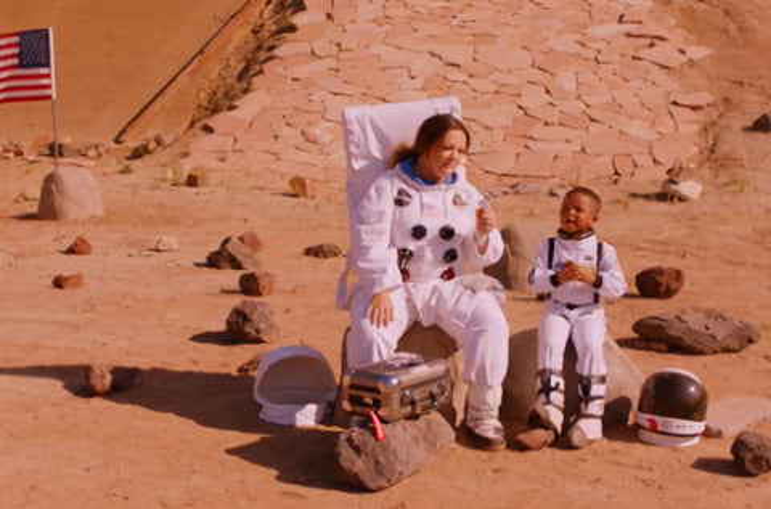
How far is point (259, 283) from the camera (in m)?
7.918
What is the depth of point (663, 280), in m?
7.934
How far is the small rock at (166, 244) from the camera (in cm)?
926.6
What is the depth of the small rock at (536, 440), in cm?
507.6
